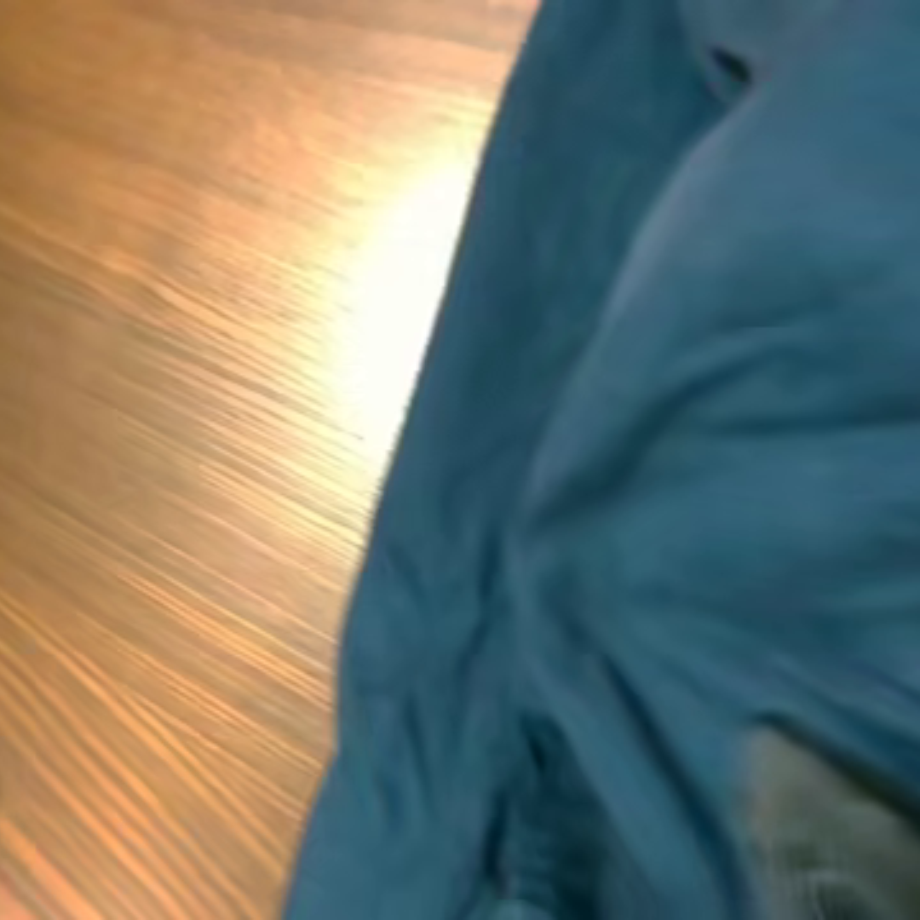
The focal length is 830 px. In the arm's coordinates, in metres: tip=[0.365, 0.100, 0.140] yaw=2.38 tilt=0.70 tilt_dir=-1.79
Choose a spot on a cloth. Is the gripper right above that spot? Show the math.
Cloth: at (780, 499)
Going straight down, the gripper lands at: (569, 646)
Gap right in the image ≈ 0.054 m
Gap up in the image ≈ 0.039 m
Image right, in the arm's axes = (cos(yaw), sin(yaw)) = (cos(2.38), sin(2.38)) = (-0.724, 0.690)
Image up, in the arm's axes = (-sin(yaw), cos(yaw)) = (-0.690, -0.724)
Move = gap right × image right + gap up × image up = 0.054 × (-0.724, 0.690) + 0.039 × (-0.690, -0.724) = (-0.066, 0.009) m
Goal = tip + move = (0.365, 0.100) + (-0.066, 0.009) = (0.299, 0.109) m
Length of the move = √((-0.066)² + 0.009²) = 0.067 m
Lined up (within 0.02 m)? 0.067 ≥ 0.02, so no
